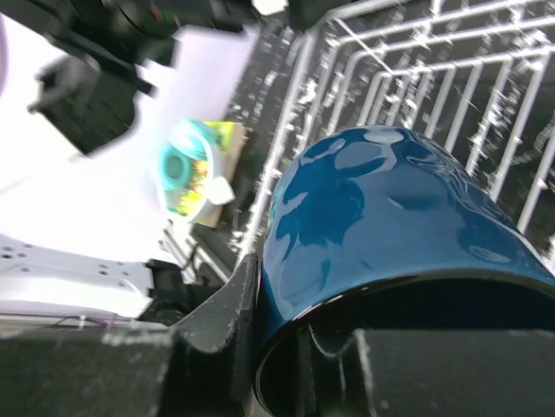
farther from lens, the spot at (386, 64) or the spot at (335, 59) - The spot at (335, 59).
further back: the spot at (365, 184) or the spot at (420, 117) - The spot at (420, 117).
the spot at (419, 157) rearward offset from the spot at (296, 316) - 1.4 inches.
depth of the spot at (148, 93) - 11.6 inches.
